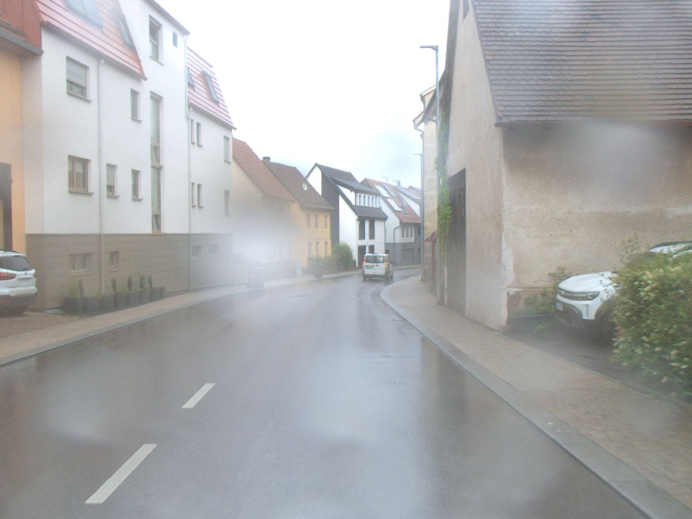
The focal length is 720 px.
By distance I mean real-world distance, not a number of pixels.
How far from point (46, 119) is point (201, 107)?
14193mm

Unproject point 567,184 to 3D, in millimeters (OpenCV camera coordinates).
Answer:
(4524, -1465, 14589)

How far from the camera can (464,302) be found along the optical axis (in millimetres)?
19992

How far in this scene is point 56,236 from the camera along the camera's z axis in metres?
20.8

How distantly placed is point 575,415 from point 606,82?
31.2 feet

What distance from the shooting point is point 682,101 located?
1428 centimetres

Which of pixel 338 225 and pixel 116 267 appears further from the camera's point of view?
pixel 338 225

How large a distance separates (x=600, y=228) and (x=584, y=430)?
907 centimetres

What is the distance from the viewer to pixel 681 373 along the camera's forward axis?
24.0ft

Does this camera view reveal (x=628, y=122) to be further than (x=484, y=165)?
No

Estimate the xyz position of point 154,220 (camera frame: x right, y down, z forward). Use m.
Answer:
(-7.80, -1.49, 29.18)

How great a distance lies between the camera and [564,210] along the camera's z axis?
1464 centimetres

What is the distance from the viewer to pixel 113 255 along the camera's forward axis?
25.4 m

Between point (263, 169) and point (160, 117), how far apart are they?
2674 cm

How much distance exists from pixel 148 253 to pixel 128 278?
2.31m

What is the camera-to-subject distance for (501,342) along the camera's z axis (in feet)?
41.8

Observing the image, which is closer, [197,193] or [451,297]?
[451,297]

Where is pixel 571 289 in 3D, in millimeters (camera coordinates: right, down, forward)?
(4061, 518, 12919)

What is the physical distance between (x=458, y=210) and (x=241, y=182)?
105 feet

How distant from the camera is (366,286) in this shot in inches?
1982

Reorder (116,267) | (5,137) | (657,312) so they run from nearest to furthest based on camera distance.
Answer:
1. (657,312)
2. (5,137)
3. (116,267)

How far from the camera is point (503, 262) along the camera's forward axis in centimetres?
1490

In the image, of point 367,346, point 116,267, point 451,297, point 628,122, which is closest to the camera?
point 367,346
